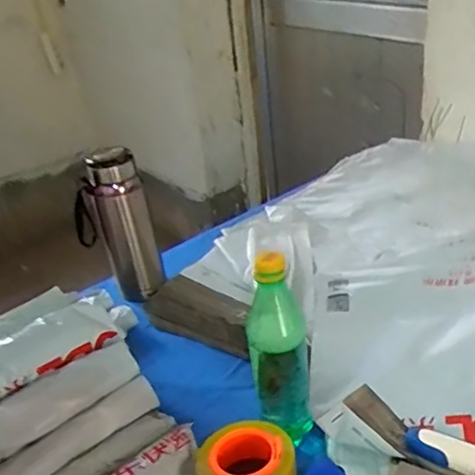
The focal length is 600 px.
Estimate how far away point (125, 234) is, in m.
0.904
